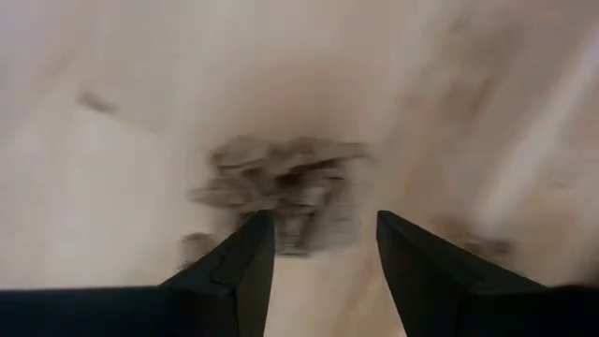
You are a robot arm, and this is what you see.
If I drew a straight line from point (x=264, y=307) to point (x=176, y=226), how long would it be?
[1] 6.4 cm
[2] 9.0 cm
[2]
What depth would a depth sensor at the camera report for point (x=289, y=80)?
[1] 14.0 cm
[2] 30.4 cm
[1]
how far away is point (x=167, y=83) from point (x=289, y=80)
[1] 5.6 cm
[2] 3.1 cm
[3] 10.4 cm
[4] 19.3 cm
[1]
Camera distance of point (x=264, y=307)?
[1] 8.8 cm
[2] 4.1 cm
[3] 2.0 cm
[4] 0.9 cm
[1]
From this vantage point, how far off is point (x=287, y=97)?
[1] 7.7 cm
[2] 14.3 cm
[2]
Give the depth of point (x=176, y=226) relative to the camera.
[1] 7.8 cm
[2] 11.1 cm
[3] 15.8 cm
[4] 5.4 cm
[3]
Tell me how far into the scene point (x=167, y=83) sits, measured from the camera.
[1] 3.4 cm
[2] 13.9 cm
[3] 6.8 cm
[2]
